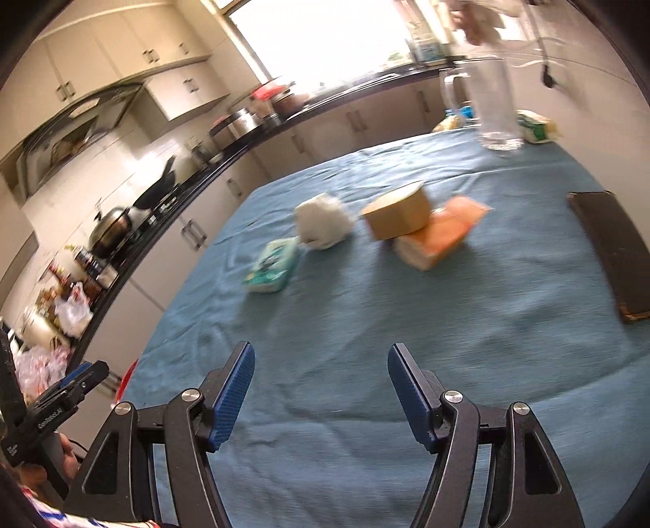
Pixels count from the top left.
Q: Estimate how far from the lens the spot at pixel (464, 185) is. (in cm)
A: approximately 25.9 cm
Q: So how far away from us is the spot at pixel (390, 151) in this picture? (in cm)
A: approximately 42.3 cm
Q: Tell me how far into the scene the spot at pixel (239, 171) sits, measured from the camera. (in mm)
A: approximately 1383 mm
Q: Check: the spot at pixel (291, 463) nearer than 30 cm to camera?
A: yes
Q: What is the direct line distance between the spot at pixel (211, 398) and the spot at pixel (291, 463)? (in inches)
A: approximately 4.5 in
